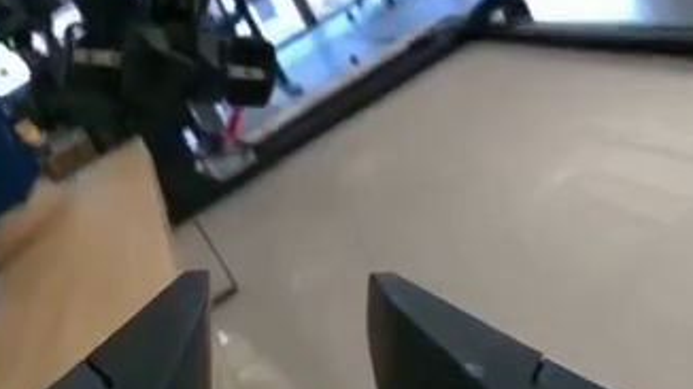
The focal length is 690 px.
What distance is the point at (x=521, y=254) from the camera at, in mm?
428 millimeters from the camera.
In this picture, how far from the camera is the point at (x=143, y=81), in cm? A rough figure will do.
Roughly 54 centimeters from the viewpoint.
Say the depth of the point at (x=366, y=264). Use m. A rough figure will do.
Looks like 0.50 meters.
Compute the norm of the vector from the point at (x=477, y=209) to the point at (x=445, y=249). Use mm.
Looks like 44 millimeters.
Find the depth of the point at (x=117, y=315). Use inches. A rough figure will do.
That's 9 inches.
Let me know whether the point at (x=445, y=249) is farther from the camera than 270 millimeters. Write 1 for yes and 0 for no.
1
